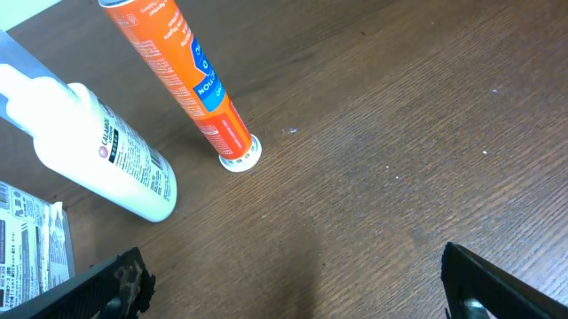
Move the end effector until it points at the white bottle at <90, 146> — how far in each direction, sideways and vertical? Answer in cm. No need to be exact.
Left 10 cm, up 1 cm.
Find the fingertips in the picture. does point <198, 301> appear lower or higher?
Lower.
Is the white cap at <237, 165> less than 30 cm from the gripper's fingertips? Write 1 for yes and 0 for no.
1
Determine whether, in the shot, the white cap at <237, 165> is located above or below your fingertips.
Above.
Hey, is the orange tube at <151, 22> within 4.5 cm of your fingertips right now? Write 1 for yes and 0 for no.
0
